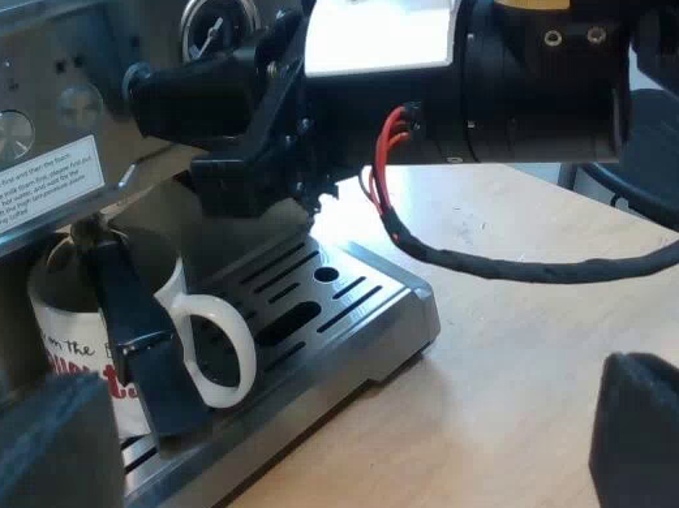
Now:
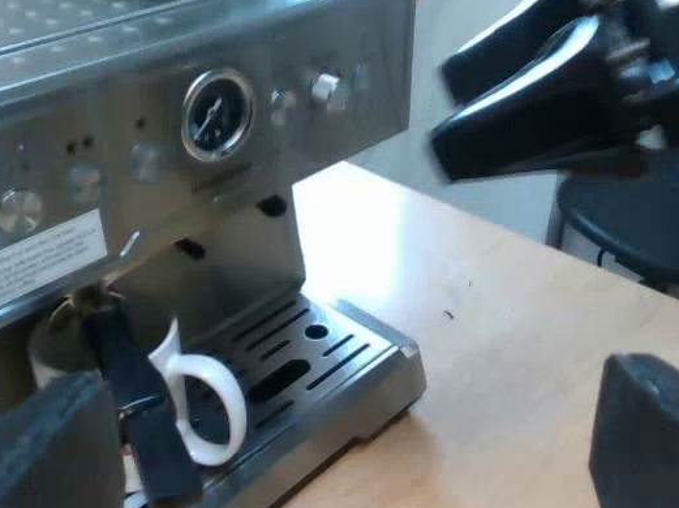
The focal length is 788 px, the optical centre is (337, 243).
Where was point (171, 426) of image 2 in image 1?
[177, 364]
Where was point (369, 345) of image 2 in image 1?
[381, 288]
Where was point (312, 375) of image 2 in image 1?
[323, 318]
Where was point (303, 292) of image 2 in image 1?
[311, 234]
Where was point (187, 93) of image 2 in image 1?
[184, 9]
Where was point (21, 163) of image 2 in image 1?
[8, 81]
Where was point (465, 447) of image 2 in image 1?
[481, 389]
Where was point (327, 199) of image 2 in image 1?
hidden
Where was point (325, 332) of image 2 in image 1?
[335, 275]
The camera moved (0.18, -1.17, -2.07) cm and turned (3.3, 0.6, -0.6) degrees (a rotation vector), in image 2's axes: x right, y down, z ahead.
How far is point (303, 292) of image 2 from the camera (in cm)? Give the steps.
Match in image 1: (311, 234)
Lens distortion: small
Corrected for the turn = (311, 234) rotated by (-3.3, -0.6, 0.6) degrees = (303, 279)
Disparity in y = 279 - 292 = -13 px
Pixels from centre = 279 - 243 = 36 px
Depth = (focal length * move down - pixels from centre * move ahead) / disparity = (788 * (-1.17) - 36 * (-2.07)) / (-13) = (-921.96 - (-74.52)) / (-13) = -847.44 / (-13) = 65.2 cm
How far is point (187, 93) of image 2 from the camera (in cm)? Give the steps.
Match in image 1: (184, 9)
Lens distortion: small
Corrected for the turn = (184, 9) rotated by (-3.3, -0.6, 0.6) degrees = (180, 56)
Disparity in y = 56 - 93 = -37 px
Pixels from centre = 56 - 243 = -187 px
Depth = (focal length * move down - pixels from centre * move ahead) / disparity = (788 * (-1.17) - (-187) * (-2.07)) / (-37) = (-921.96 - 387.09) / (-37) = -1309.05 / (-37) = 35.4 cm
